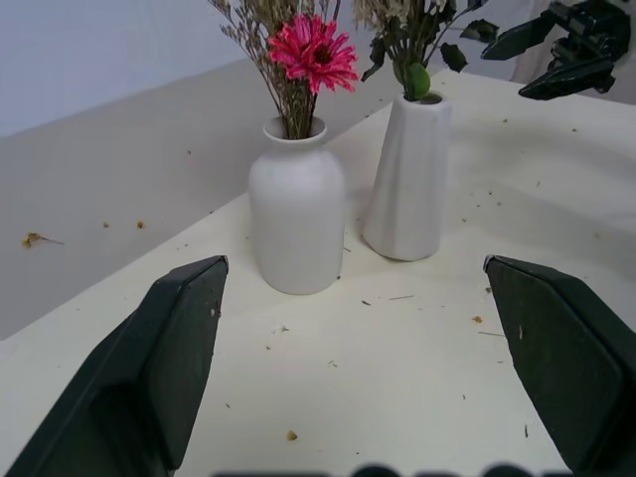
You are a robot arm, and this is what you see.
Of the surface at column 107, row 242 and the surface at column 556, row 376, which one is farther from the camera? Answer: surface at column 107, row 242
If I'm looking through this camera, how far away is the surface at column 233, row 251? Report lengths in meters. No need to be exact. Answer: 0.37
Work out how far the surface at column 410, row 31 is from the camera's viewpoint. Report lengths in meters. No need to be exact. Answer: 0.27
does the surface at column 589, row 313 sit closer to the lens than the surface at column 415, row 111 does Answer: Yes
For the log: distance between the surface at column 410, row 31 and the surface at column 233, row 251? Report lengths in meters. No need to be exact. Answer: 0.24
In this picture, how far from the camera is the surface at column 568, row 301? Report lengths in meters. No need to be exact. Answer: 0.07
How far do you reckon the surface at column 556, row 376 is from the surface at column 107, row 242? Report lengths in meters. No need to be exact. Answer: 0.40
